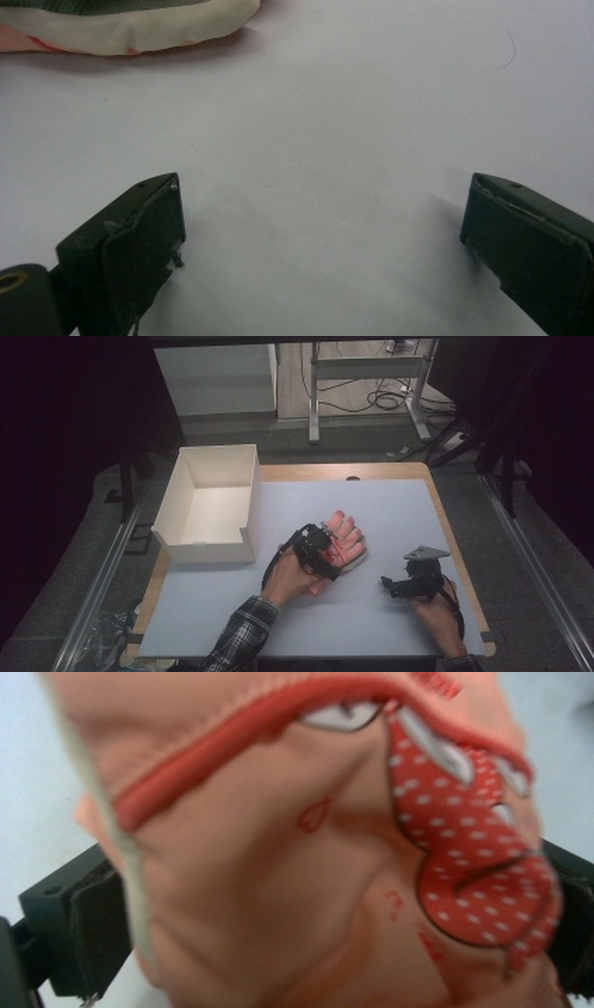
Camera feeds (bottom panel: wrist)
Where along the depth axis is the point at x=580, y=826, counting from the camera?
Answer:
124 mm
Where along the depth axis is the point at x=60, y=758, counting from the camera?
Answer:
124 mm
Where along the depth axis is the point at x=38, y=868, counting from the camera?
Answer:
115 mm
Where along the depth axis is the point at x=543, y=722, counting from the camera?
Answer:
132 mm
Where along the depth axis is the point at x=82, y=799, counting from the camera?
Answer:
121 mm
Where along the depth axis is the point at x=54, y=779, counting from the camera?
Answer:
122 mm
